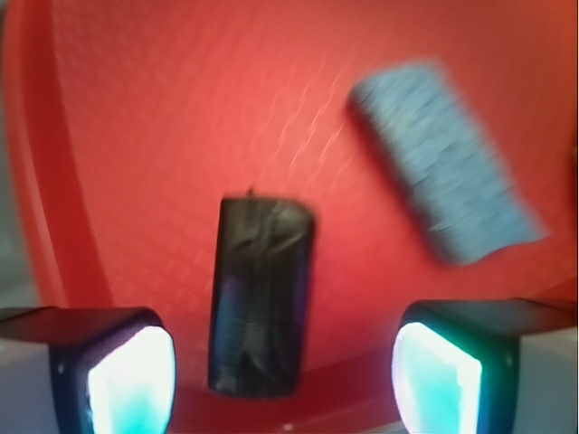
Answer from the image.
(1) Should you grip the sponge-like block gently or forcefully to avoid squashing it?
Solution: Gently
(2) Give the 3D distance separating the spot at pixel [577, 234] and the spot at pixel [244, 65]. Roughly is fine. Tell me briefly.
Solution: About 150 millimetres.
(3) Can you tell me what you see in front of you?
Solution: I see a black rounded block and a blue sponge-like block lying on a red textured surface, with my two glowing gripper fingertips at the bottom.
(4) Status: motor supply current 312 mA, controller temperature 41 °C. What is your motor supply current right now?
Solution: My motor supply current is 312 mA.
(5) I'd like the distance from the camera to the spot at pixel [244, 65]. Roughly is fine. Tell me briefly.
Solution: Close to 115 millimetres.
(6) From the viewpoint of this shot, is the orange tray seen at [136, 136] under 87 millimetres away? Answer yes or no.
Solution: No.
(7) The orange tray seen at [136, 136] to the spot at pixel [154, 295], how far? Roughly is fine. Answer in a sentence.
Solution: That's roughly 63 millimetres.
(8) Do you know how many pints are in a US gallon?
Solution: Eight pints
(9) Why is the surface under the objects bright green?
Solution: The surface is actually red, not green.
